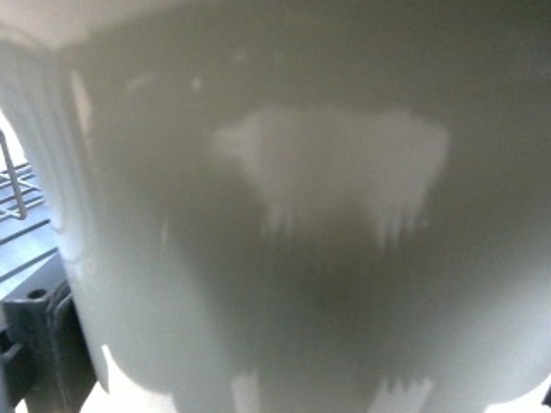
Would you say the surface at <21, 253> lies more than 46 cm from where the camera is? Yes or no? No.
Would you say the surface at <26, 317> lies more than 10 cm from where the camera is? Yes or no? No.
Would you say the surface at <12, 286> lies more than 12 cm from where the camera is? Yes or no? Yes.
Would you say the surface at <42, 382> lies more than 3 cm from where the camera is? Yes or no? Yes.
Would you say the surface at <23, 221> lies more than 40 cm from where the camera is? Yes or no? No.
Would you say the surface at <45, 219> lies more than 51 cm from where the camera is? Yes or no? No.
